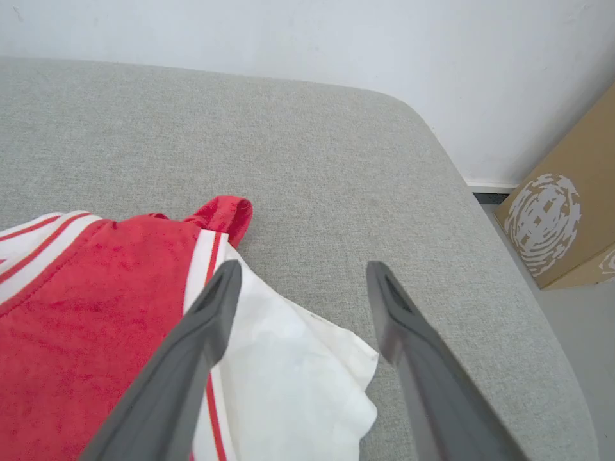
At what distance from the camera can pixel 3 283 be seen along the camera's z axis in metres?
0.157

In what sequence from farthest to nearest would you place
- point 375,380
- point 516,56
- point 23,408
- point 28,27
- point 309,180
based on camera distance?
point 516,56 → point 28,27 → point 309,180 → point 375,380 → point 23,408

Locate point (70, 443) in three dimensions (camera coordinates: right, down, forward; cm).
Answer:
(-10.4, 9.3, 12.7)

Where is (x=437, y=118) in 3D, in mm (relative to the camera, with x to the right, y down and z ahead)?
(267, -228, 660)

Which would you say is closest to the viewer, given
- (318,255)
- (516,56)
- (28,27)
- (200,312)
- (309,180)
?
(200,312)

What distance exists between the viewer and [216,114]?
33.7 cm

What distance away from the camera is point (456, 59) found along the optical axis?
577mm

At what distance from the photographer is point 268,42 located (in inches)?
20.40

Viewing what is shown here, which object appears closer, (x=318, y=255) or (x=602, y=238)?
(x=318, y=255)

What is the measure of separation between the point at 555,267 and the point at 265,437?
81.4cm

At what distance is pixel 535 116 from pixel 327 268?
712 millimetres

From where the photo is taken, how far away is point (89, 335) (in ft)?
0.507

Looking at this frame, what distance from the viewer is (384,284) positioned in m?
0.098

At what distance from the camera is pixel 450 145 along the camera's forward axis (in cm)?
71.4

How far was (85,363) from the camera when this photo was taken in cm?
14.7

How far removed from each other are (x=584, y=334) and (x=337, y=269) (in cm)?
78.6

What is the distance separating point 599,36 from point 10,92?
88.8 cm

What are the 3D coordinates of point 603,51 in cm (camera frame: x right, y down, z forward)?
(55.8, -33.9, 58.9)

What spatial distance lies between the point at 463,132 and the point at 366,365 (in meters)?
0.657

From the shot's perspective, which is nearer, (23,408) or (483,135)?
(23,408)

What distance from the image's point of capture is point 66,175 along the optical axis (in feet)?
0.795

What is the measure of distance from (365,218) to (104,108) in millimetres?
270

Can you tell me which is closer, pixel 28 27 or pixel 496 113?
pixel 28 27
